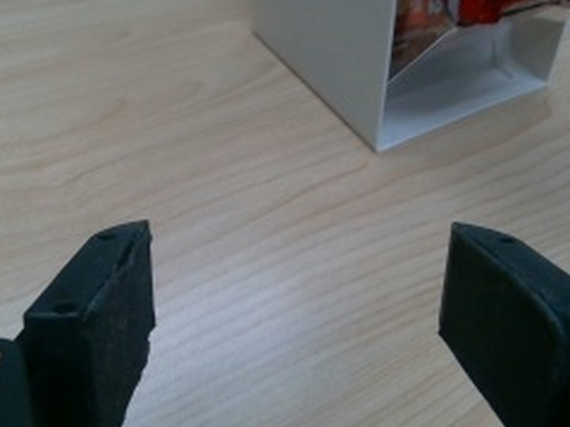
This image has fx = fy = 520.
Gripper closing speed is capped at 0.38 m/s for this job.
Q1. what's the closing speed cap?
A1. 0.38 m/s

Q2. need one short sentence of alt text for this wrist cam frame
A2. Two dark gripper jaws over a light wood-grain surface, with a white open-fronted holder at the top right.

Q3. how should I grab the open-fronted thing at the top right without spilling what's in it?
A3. grip a side wall, keep it level

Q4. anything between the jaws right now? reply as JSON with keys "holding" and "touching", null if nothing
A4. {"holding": null, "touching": null}

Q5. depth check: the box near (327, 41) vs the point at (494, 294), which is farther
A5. The box near (327, 41)

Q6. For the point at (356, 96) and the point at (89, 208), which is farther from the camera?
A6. The point at (356, 96)

